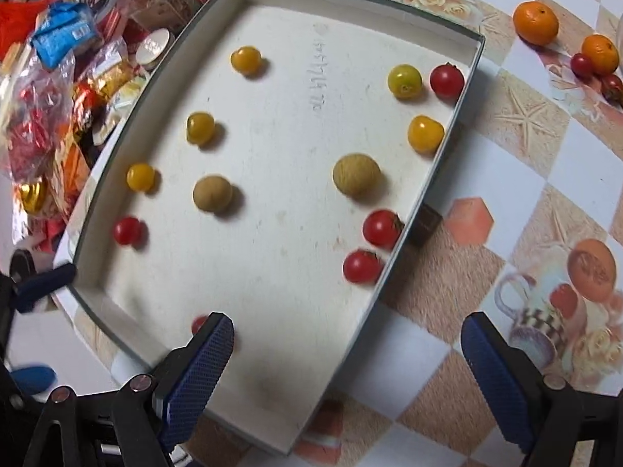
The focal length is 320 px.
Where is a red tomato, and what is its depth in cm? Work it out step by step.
Location: (361, 267)
Endpoints: (357, 283), (368, 250)
Size in pixels = √((368 - 357)² + (283 - 250)²) = 35 px
Actual size ≈ 2.0 cm
Depth = focal length × actual size / size in pixels = 320 × 2.0 / 35 = 18.3 cm
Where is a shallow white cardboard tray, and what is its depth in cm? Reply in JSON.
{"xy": [266, 264], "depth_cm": 19.4}
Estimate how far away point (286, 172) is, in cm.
19.8
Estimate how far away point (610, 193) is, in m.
0.177
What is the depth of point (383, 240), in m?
0.175
